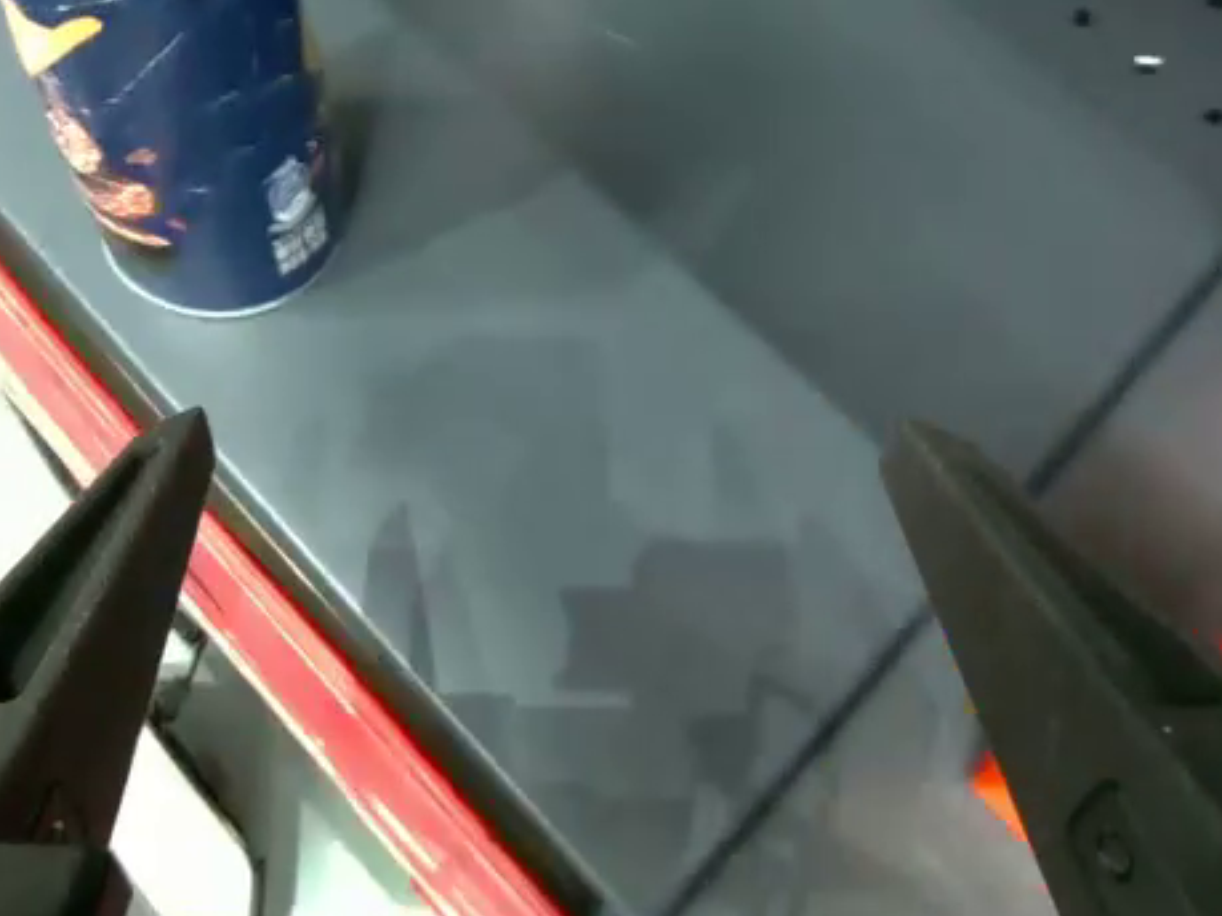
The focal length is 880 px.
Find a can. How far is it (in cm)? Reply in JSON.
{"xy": [177, 123], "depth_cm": 17.4}
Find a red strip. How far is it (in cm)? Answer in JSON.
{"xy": [43, 336], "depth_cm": 23.2}
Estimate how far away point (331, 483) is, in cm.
22.6
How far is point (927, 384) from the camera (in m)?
0.256
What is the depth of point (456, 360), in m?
0.242
